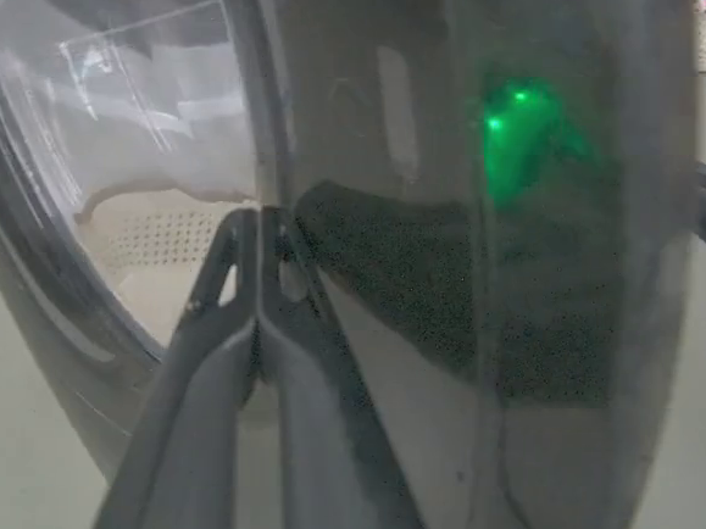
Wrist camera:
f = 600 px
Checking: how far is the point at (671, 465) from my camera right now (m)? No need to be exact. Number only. 0.71
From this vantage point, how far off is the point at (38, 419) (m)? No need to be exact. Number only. 0.60
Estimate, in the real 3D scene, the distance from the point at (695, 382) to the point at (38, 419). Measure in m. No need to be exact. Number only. 0.74
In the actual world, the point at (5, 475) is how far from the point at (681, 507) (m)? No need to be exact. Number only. 0.68
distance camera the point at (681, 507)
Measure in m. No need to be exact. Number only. 0.68
